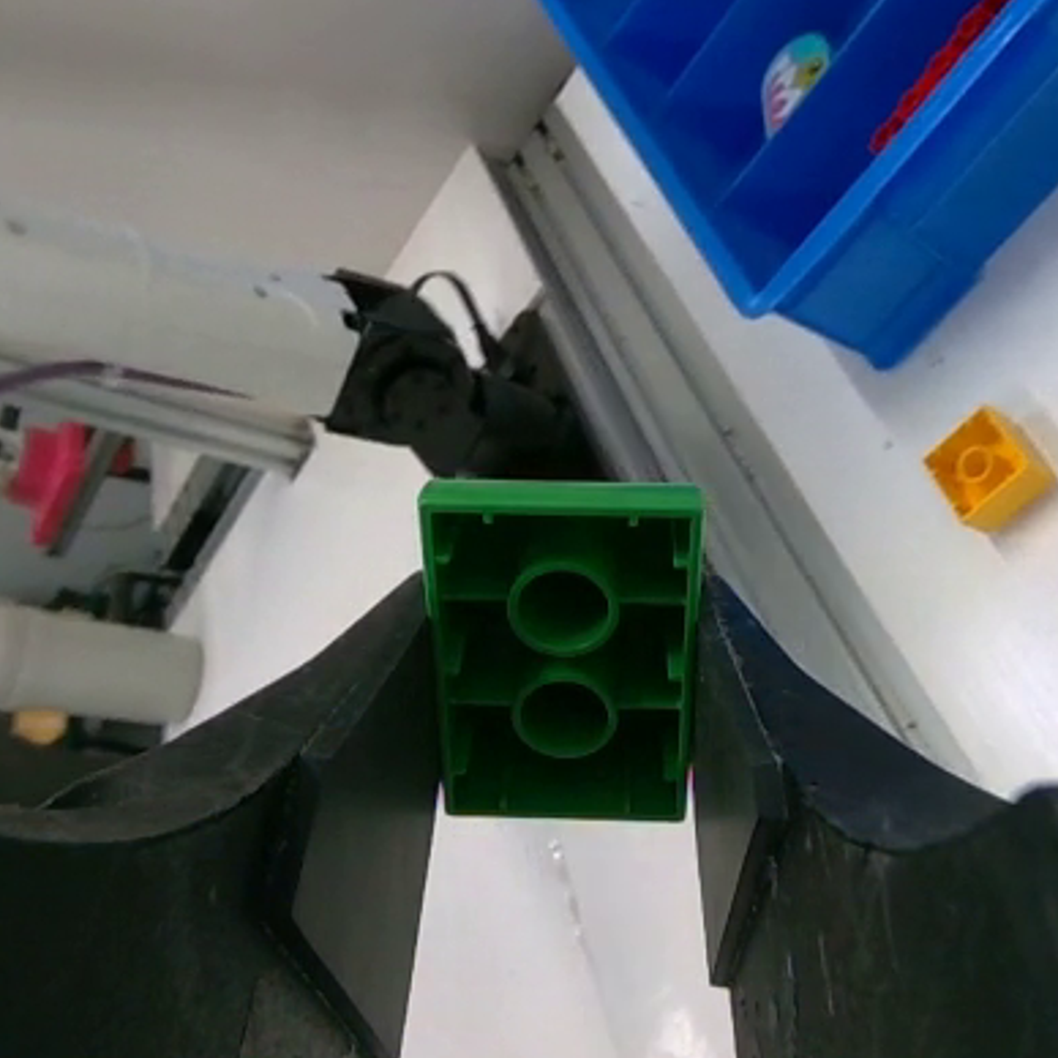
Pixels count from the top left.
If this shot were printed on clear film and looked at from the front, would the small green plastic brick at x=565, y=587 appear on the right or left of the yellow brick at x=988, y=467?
Left
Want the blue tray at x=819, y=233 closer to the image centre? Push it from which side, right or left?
Right
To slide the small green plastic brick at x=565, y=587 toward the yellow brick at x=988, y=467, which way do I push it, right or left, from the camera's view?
Right
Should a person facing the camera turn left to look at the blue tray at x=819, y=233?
Yes
